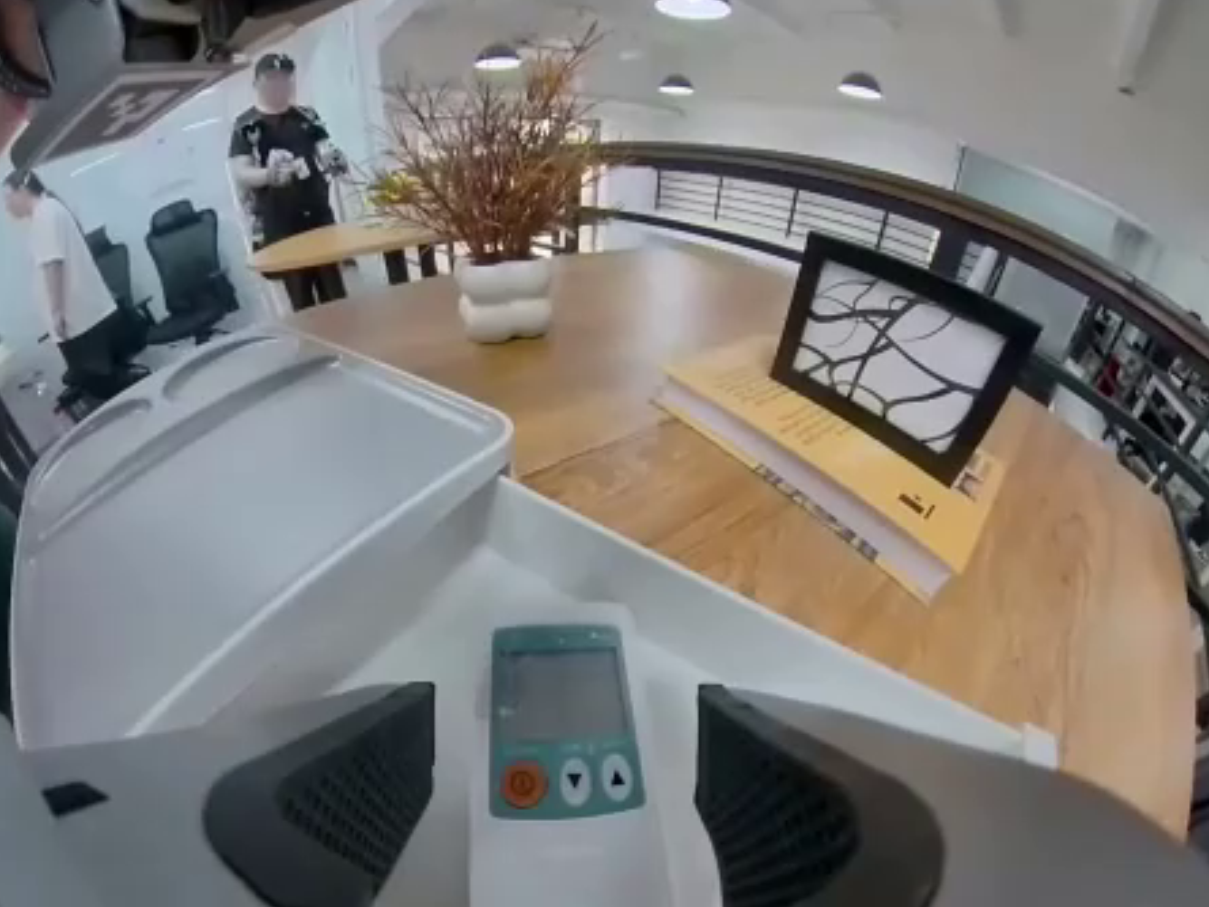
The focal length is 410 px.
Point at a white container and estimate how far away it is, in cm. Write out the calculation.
Pixel: (501, 302)
Endpoints: (460, 300), (550, 300)
Size in the image = 550 − 460 = 90 px
Physical size ≈ 8.8 cm
Depth = focal length × physical size / size in the image = 410 × 8.8 / 90 = 40.1 cm
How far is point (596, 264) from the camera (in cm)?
66.1
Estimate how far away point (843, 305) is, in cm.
22.3
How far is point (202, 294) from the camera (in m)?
1.611
